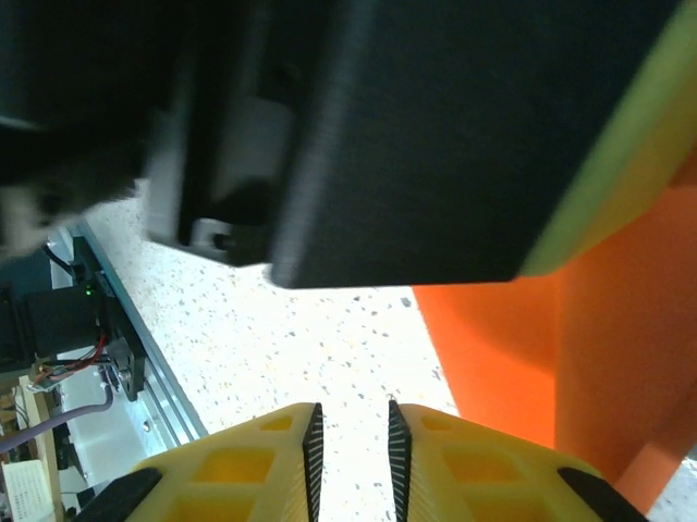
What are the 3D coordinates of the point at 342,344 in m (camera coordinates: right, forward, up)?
(-0.003, 0.166, -0.031)

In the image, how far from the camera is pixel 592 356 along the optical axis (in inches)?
3.86

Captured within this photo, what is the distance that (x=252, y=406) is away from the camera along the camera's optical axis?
0.232 meters

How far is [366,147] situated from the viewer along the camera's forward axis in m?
0.050

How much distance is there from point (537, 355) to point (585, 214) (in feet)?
0.210

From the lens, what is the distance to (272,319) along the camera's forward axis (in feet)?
0.663

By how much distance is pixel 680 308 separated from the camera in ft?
0.275

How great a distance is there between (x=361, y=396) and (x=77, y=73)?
14.4 centimetres

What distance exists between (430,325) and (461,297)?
1.5cm

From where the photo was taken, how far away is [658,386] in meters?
0.089

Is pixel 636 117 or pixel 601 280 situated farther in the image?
pixel 601 280

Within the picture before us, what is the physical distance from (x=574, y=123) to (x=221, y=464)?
0.234 feet

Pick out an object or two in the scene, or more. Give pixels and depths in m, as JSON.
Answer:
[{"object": "orange paper", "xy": [610, 360], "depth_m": 0.095}]

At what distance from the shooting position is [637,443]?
0.307 ft

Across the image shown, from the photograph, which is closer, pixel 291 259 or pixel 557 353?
pixel 291 259

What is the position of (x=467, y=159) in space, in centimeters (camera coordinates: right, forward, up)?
(1.4, 5.1, 1.3)

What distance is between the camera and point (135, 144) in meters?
0.062

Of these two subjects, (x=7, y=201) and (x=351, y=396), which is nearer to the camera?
(x=7, y=201)
